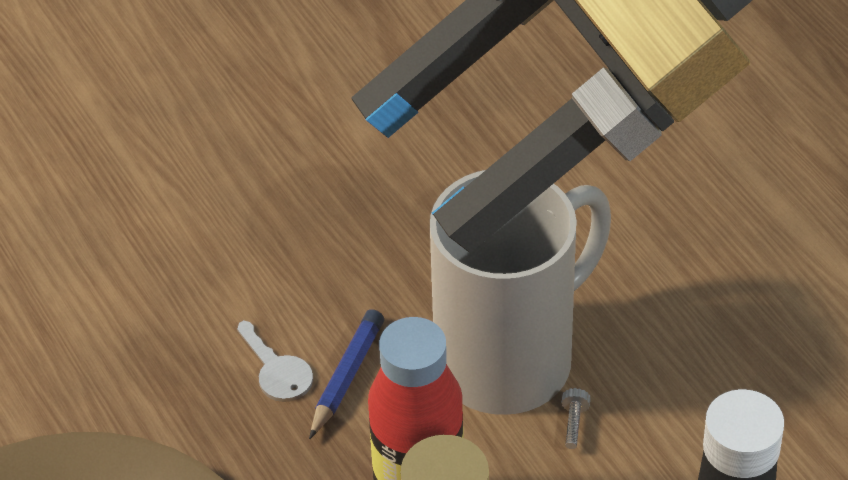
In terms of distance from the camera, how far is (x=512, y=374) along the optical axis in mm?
1185

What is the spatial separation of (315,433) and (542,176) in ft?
1.241

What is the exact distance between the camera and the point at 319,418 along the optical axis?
3.939ft

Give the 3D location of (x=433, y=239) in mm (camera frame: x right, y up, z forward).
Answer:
(5, 0, 1145)

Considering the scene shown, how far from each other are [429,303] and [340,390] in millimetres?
78

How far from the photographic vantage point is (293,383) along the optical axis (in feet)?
4.009

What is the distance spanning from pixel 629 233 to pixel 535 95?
0.378 feet

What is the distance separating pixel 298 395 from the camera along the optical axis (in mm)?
1217

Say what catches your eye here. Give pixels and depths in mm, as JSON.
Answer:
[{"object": "bottle", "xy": [411, 394], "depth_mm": 1073}, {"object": "mug", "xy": [515, 311], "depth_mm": 1147}]

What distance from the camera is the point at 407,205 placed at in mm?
1304

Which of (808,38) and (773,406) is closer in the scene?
(773,406)

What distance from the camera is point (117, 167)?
1.328 metres

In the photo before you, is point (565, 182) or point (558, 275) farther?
point (565, 182)

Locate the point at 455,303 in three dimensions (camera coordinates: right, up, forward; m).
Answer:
(0.015, -0.031, 1.156)

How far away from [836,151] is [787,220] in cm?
6.0

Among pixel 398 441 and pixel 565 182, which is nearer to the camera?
pixel 398 441

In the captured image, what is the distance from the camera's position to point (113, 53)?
4.550 feet

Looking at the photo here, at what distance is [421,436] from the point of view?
3.562 ft
